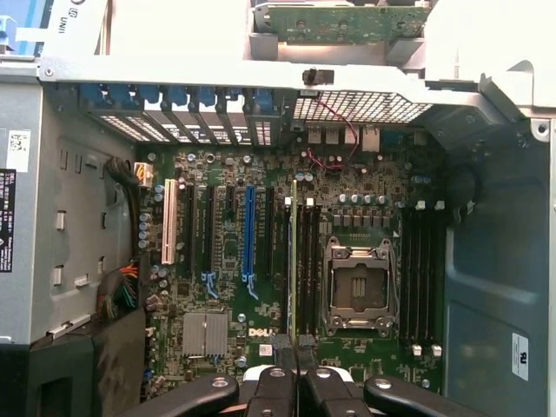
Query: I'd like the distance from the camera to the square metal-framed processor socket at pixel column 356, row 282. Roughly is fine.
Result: 36 cm
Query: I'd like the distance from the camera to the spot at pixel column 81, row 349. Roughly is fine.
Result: 23 cm
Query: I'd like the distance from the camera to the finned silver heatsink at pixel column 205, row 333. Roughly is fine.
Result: 35 cm
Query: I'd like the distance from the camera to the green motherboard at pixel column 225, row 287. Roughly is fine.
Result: 36 cm
